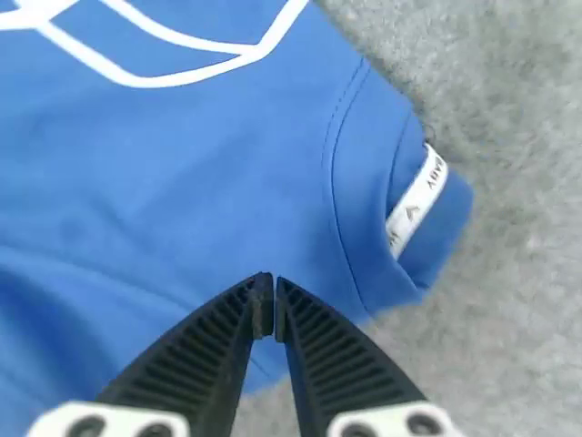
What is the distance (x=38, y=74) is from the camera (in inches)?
5.88

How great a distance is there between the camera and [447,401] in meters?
0.21

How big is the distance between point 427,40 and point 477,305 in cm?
12.5

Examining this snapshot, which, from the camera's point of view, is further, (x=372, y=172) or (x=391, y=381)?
(x=372, y=172)

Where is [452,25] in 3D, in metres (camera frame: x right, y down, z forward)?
(0.062, -0.079, 0.167)

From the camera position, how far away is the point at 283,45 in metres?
0.16

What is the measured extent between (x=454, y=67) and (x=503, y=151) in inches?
1.73

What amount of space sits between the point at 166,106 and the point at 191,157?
0.02 meters

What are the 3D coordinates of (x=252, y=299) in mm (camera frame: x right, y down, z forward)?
(-14, 23, 117)

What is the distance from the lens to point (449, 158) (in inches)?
7.11

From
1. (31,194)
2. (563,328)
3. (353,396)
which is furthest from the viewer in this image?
(563,328)

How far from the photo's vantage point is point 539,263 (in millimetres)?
202

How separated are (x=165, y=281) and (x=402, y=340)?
11.6cm

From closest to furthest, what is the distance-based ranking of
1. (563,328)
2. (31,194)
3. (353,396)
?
(353,396), (31,194), (563,328)

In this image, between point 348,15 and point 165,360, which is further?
point 348,15

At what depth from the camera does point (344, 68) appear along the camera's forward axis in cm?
15.9

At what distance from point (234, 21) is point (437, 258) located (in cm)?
12.3

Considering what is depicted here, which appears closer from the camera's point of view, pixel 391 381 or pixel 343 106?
pixel 391 381

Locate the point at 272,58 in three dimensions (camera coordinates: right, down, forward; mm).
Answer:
(-11, -62, 159)

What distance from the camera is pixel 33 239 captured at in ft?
0.52

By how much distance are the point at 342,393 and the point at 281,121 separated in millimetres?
105

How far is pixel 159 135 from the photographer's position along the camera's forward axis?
0.15 metres

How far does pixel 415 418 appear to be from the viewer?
75 millimetres
